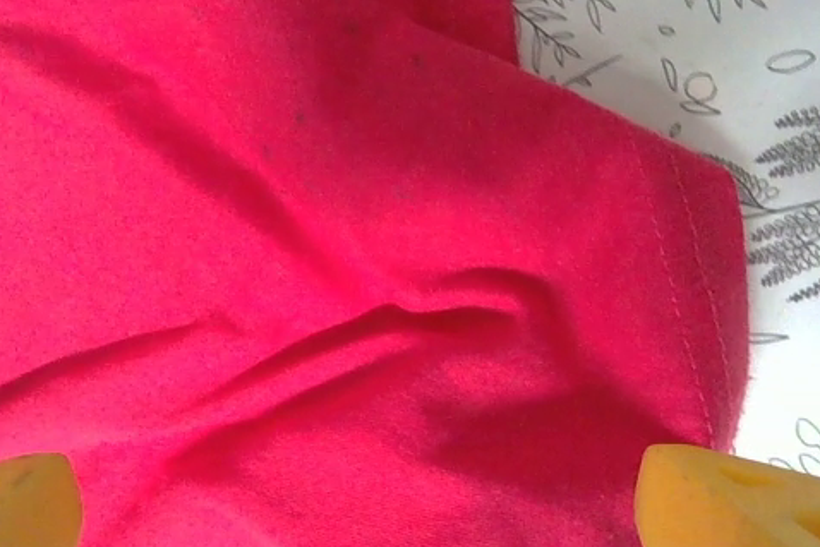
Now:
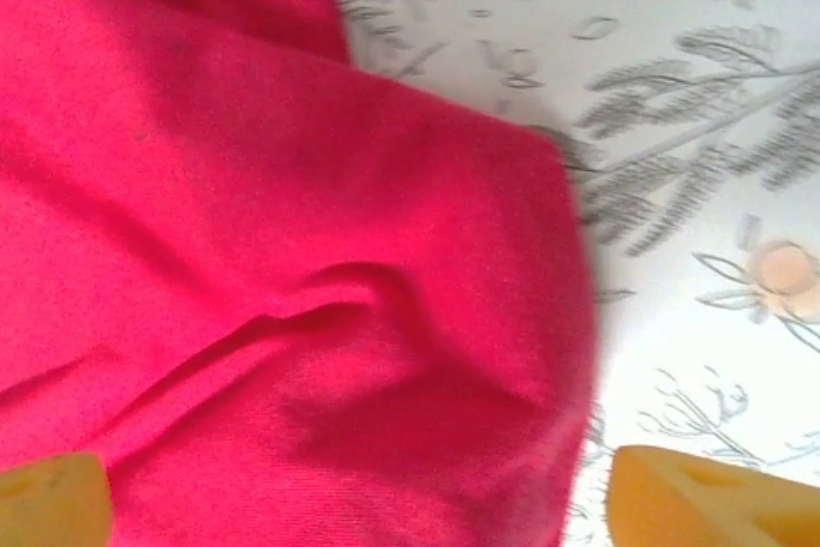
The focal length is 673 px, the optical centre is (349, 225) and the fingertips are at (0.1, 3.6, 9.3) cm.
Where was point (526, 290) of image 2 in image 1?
[688, 323]
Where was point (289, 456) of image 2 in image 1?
[424, 455]
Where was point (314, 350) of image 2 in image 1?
[454, 353]
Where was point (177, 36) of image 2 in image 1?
[350, 19]
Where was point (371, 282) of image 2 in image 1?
[517, 291]
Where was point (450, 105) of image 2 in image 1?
[627, 123]
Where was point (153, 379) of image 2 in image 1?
[268, 354]
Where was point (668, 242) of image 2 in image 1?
out of view
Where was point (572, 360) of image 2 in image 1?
[728, 401]
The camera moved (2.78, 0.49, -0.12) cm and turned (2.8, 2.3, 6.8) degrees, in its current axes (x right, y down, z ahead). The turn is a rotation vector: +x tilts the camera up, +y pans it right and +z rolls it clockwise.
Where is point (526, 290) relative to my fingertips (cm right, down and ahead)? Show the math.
In image 1: (688, 323)
Lens distortion: small
With the camera's turn undone = (688, 323) rotated by (-2.8, -2.3, -6.8) degrees = (668, 316)
Disparity in x = 668 − 526 = 142 px
Pixels from centre = 668 − 349 = 319 px
Depth = (focal length × move right − pixels from centre × move ahead) / disparity = (673 × 2.78 − 319 × (-0.12)) / 142 = (1870.94 − (-38.28)) / 142 = 1909.22 / 142 = 13.4 cm
Right of the camera = (x − centre x) × depth / focal length = (526 − 349) × 13.4 / 673 = 3.5 cm
Down from the camera = (y − centre y) × depth / focal length = (290 − 225) × 13.4 / 673 = 1.3 cm
Offset = (right, down, depth) − fingertips = (3.5, 1.3, 13.4) − (0.1, 3.6, 9.3) = (3.4, -2.3, 4.1) cm
Would the fingertips close on that exact spot? no
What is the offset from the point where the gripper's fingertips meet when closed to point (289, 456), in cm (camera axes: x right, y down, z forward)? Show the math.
In image 1: (424, 455)
Lens distortion: small
With the camera's turn undone = (424, 455) rotated by (-2.8, -2.3, -6.8) degrees = (427, 482)
Disparity in x = 427 − 289 = 138 px
Pixels from centre = 427 − 349 = 78 px
Depth = (focal length × move right − pixels from centre × move ahead) / disparity = (673 × 2.78 − 78 × (-0.12)) / 138 = (1870.94 − (-9.36)) / 138 = 1880.3 / 138 = 13.6 cm
Right of the camera = (x − centre x) × depth / focal length = (289 − 349) × 13.6 / 673 = -1.2 cm
Down from the camera = (y − centre y) × depth / focal length = (456 − 225) × 13.6 / 673 = 4.7 cm
Offset = (right, down, depth) − fingertips = (-1.2, 4.7, 13.6) − (0.1, 3.6, 9.3) = (-1.3, 1.1, 4.3) cm
Would the fingertips close on that exact spot? no
